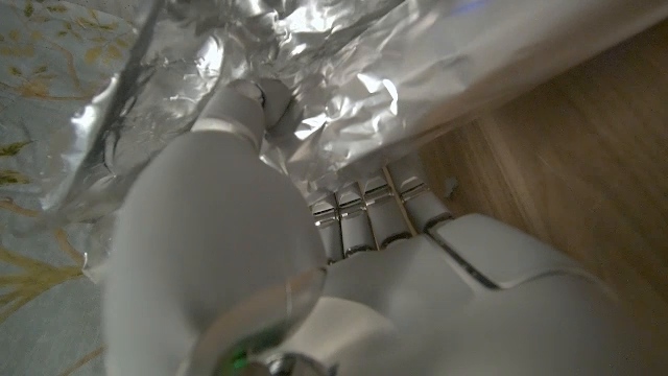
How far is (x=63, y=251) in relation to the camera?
0.283 meters

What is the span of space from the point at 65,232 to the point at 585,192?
1.662ft

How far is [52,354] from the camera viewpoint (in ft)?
0.774

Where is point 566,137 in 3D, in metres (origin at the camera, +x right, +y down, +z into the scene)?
(0.145, -0.032, 0.142)

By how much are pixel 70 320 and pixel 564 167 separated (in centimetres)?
46.2

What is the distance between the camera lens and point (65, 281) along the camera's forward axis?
26.8 centimetres

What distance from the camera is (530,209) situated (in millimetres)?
154

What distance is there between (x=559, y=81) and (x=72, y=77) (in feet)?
2.240

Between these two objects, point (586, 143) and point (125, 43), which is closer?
point (586, 143)

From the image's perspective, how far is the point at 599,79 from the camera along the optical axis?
0.131 m

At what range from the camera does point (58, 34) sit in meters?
0.460

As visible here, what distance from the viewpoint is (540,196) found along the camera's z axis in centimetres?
15.0

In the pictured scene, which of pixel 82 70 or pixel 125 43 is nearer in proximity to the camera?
pixel 82 70

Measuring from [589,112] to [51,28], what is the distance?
2.676 feet

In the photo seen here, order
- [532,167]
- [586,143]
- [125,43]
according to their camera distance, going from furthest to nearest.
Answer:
[125,43], [532,167], [586,143]

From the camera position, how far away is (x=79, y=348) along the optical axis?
0.246m

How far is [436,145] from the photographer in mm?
231

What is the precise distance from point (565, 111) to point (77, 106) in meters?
0.634

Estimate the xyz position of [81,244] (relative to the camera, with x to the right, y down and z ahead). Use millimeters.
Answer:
(-312, 59, 293)

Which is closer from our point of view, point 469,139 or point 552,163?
point 552,163

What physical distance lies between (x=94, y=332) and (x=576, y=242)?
17.13 inches

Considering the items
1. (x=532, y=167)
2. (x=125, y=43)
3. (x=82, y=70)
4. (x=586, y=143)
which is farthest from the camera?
(x=125, y=43)

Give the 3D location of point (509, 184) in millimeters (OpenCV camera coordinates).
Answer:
(131, -7, 167)
